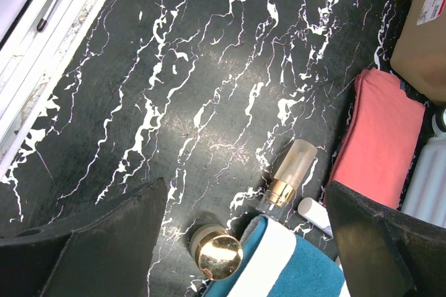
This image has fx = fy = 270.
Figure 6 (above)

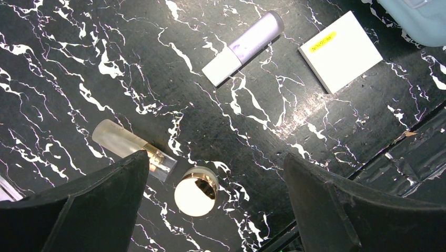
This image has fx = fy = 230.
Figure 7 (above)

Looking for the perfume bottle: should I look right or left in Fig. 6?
Right.
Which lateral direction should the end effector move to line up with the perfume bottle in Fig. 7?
Left.
